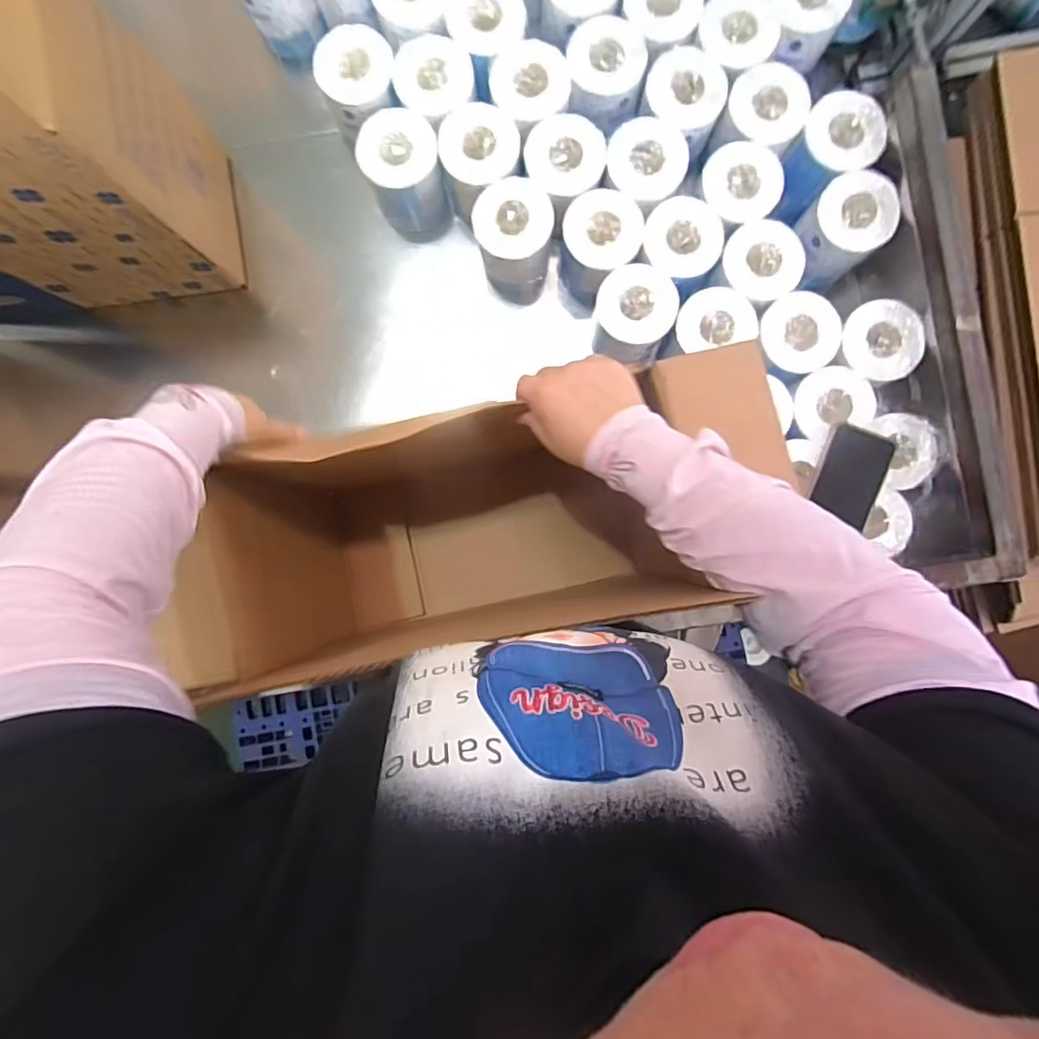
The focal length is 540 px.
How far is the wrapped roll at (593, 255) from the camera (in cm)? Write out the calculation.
Edges: (591, 189), (590, 314)
Actual size ≈ 16.8 cm
Size in pixels = √((591 − 590)² + (314 − 189)²) = 125 px
Distance from the camera = focal length × actual size ÷ size in pixels = 540 × 16.8 ÷ 125 = 72.6 cm
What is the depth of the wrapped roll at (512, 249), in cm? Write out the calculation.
Edges: (521, 176), (504, 300)
Actual size ≈ 17.0 cm
Size in pixels = √((521 − 504)² + (300 − 176)²) = 125 px
Distance from the camera = focal length × actual size ÷ size in pixels = 540 × 17.0 ÷ 125 = 73.4 cm
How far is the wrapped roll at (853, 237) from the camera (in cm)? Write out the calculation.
Edges: (799, 287), (901, 209)
Actual size ≈ 17.2 cm
Size in pixels = √((901 − 799)² + (287 − 209)²) = 128 px
Distance from the camera = focal length × actual size ÷ size in pixels = 540 × 17.2 ÷ 128 = 72.6 cm
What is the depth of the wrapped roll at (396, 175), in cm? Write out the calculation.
Edges: (387, 107), (414, 243)
Actual size ≈ 18.9 cm
Size in pixels = √((414 − 387)² + (243 − 107)²) = 139 px
Distance from the camera = focal length × actual size ÷ size in pixels = 540 × 18.9 ÷ 139 = 73.4 cm
